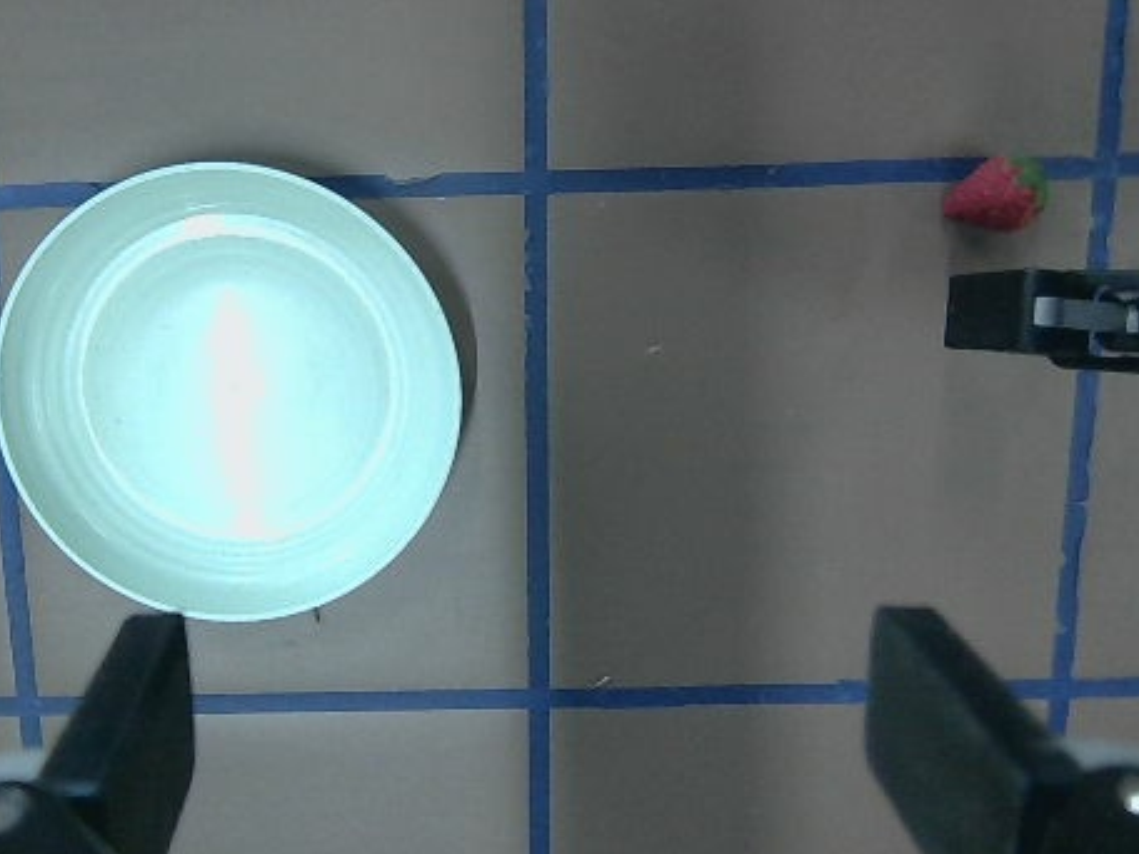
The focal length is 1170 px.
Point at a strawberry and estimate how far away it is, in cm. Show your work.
Position in the image: (1000, 196)
Edge pixels: (993, 228), (999, 155)
Size in pixels = √((999 - 993)² + (228 - 155)²) = 73 px
Actual size ≈ 2.9 cm
Depth = focal length × actual size / size in pixels = 1170 × 2.9 / 73 = 46.5 cm
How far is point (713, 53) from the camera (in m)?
0.479
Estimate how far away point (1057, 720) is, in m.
0.532
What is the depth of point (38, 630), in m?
0.533
